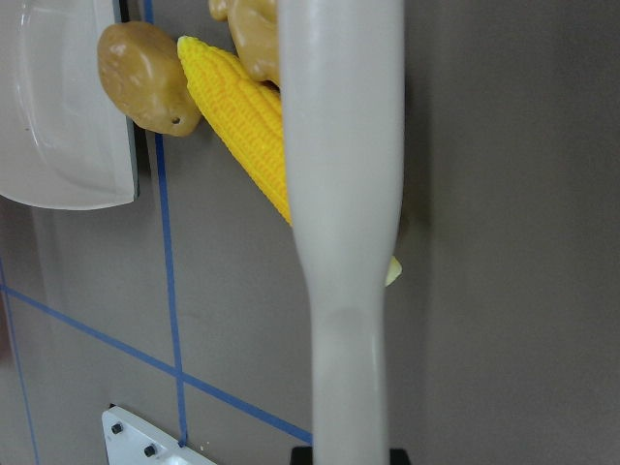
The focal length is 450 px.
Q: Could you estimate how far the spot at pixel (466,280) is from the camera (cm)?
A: 24.6 cm
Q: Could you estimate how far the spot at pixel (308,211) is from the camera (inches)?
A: 4.5 in
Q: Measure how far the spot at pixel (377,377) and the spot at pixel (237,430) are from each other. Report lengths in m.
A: 0.321 m
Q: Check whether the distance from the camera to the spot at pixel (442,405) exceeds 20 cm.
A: yes
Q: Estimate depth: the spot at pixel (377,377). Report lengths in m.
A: 0.116 m
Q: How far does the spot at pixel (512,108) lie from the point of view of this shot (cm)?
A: 21.5 cm
